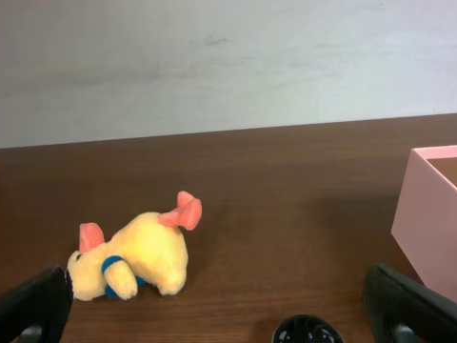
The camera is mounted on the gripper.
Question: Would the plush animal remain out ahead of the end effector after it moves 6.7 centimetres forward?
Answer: Yep

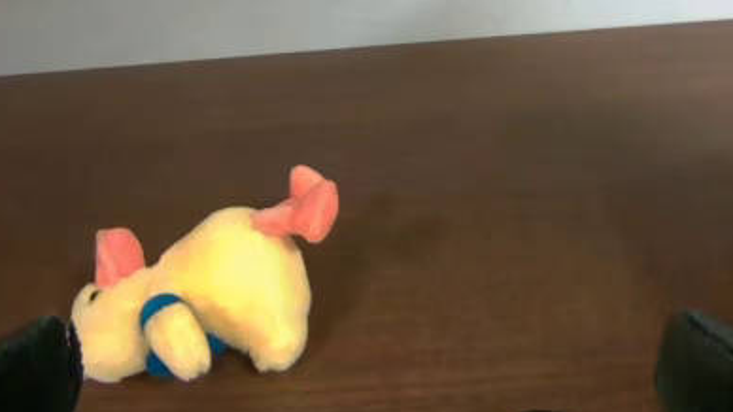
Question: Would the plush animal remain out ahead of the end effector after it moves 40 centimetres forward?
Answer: Nope

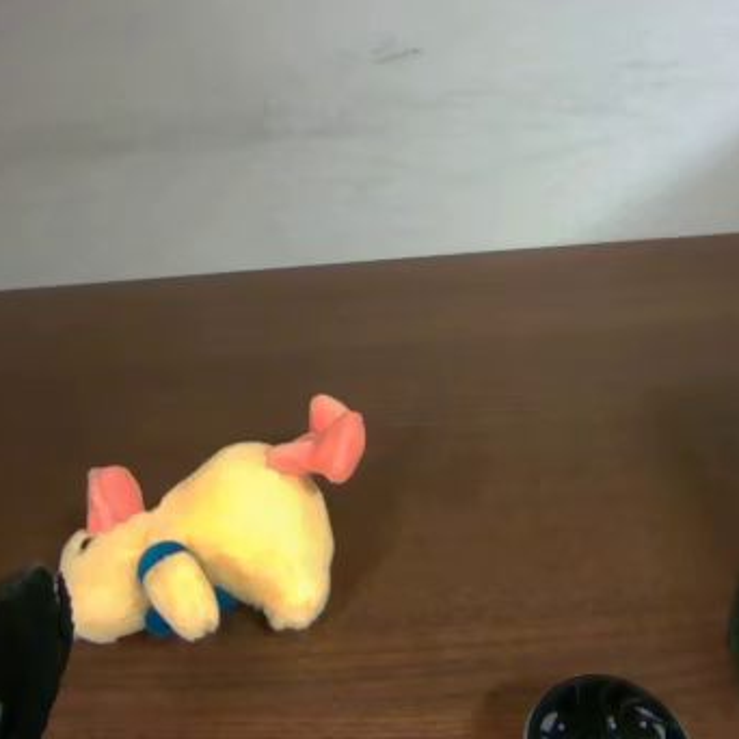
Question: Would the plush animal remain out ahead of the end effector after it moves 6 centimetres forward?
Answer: Yep

